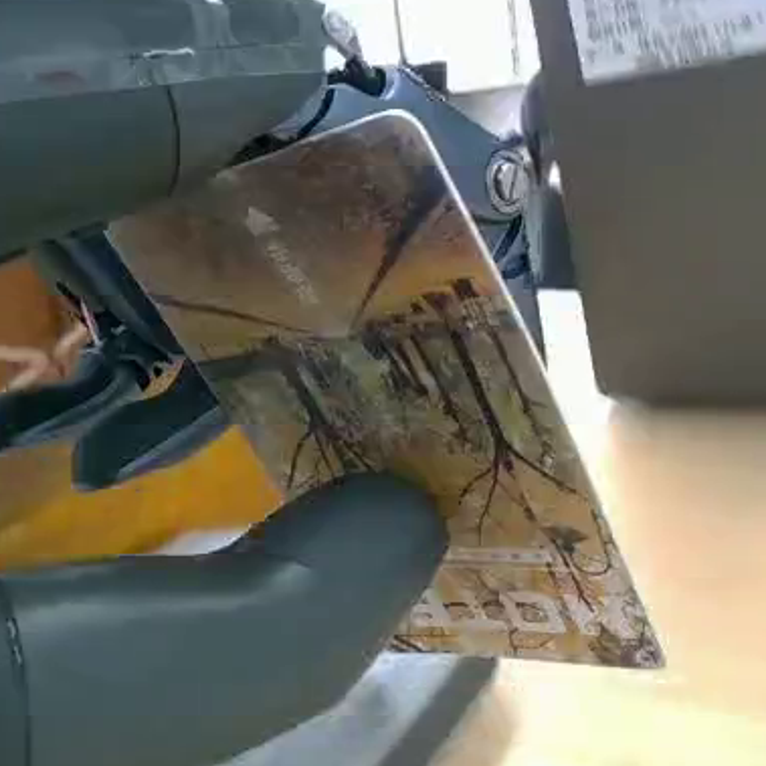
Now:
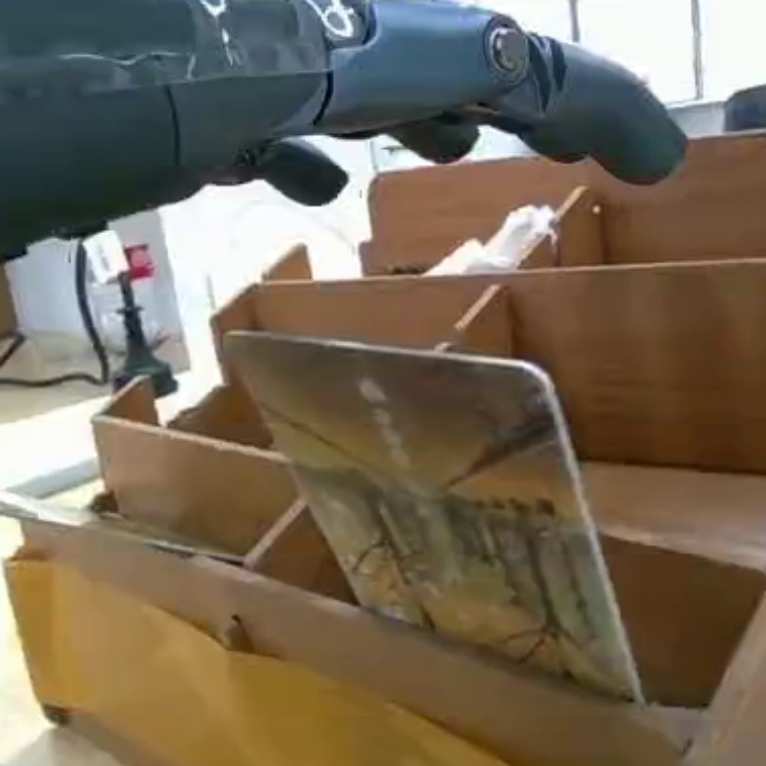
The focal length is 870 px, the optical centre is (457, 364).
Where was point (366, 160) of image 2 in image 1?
hidden
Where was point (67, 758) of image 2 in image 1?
out of view
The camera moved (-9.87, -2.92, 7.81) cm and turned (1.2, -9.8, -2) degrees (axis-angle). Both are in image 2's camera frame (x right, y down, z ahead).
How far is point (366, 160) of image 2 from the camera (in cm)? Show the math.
Same point in image 1: hidden, so can't triangulate
Depth by eye ≈ 65.0 cm
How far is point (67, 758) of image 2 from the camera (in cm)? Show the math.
Same point in image 1: out of view, so can't triangulate
Depth by eye ≈ 22.7 cm
